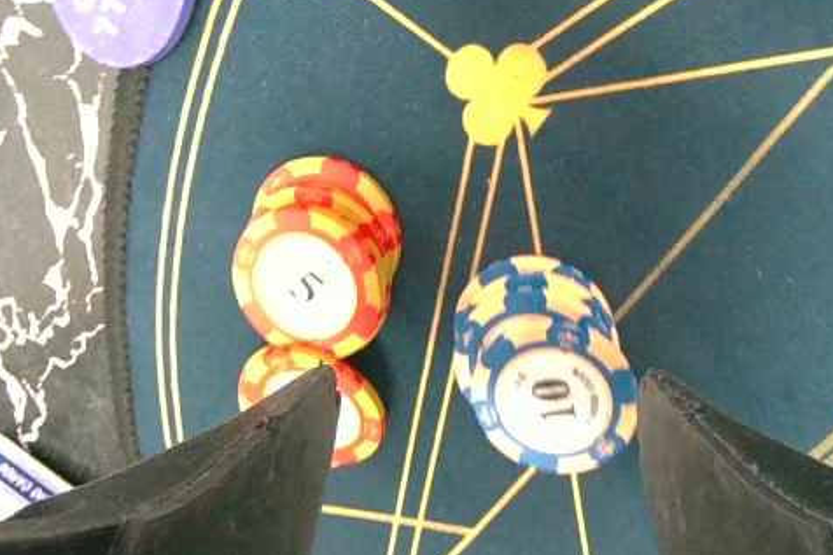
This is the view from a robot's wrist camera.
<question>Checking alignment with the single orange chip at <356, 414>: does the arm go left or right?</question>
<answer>Left!</answer>
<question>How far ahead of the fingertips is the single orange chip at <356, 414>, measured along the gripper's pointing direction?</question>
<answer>Approximately 1.1 cm.</answer>
